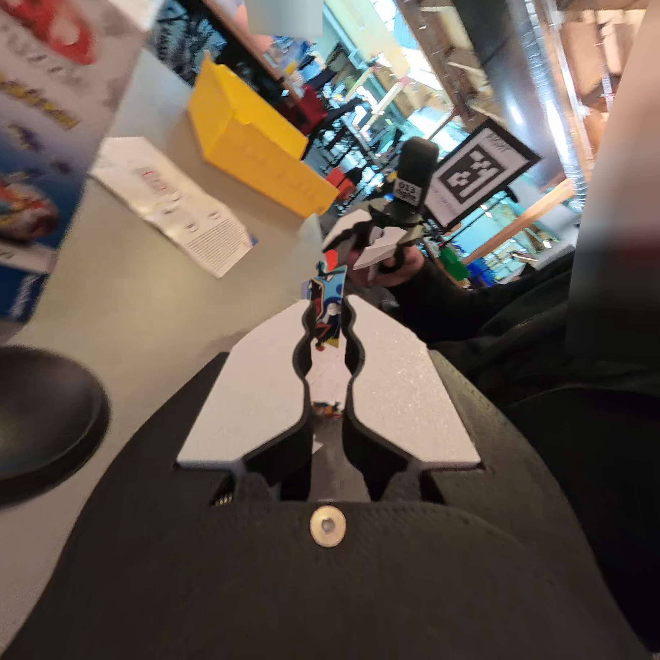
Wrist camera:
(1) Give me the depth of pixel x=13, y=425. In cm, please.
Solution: It's about 15.5 cm away.
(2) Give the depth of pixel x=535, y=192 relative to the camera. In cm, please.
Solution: Pixel x=535, y=192 sits about 474.1 cm away.
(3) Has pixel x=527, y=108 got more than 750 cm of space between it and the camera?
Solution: no
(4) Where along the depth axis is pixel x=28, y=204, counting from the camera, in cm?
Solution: 14.0 cm or so.
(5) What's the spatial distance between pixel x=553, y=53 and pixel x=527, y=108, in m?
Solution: Estimated: 0.680 m.
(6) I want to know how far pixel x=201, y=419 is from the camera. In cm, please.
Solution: I'd estimate 7.2 cm.
